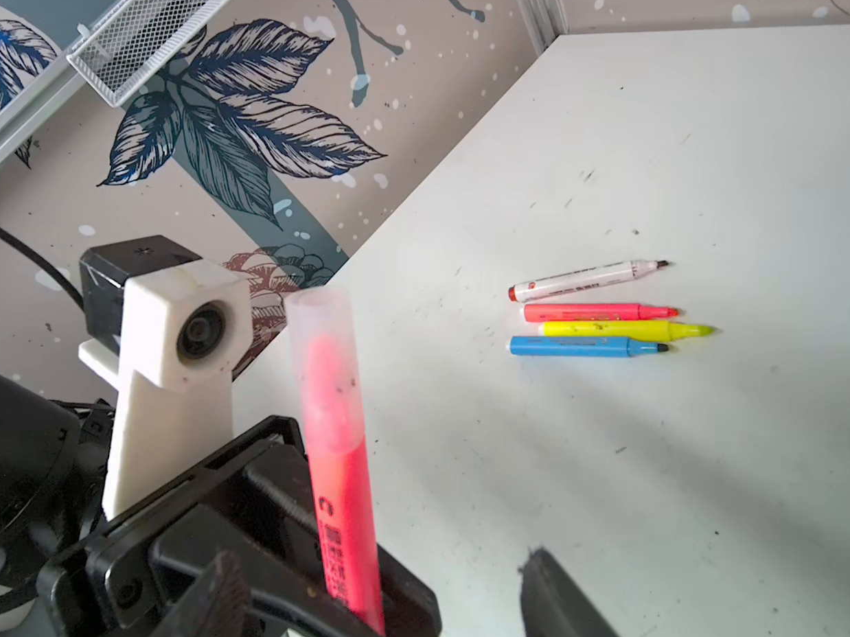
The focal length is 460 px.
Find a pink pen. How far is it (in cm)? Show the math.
Location: (355, 565)
Endpoints: (309, 467), (366, 459)
Span in pixels = √((366 − 309)² + (467 − 459)²) = 58 px
Actual span ≈ 1.5 cm
Distance from the camera = focal length × actual span / span in pixels = 460 × 1.5 / 58 = 11.9 cm
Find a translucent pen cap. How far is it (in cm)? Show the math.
Location: (327, 385)
Endpoints: (314, 287), (335, 454)
Span in pixels = √((335 − 314)² + (454 − 287)²) = 168 px
Actual span ≈ 3.9 cm
Distance from the camera = focal length × actual span / span in pixels = 460 × 3.9 / 168 = 10.7 cm
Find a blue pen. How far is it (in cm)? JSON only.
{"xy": [598, 347], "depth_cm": 36.0}
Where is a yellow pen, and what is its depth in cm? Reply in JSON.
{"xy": [643, 330], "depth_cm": 34.9}
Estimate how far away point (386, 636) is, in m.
0.136
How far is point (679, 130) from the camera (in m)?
0.454
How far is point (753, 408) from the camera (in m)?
0.293
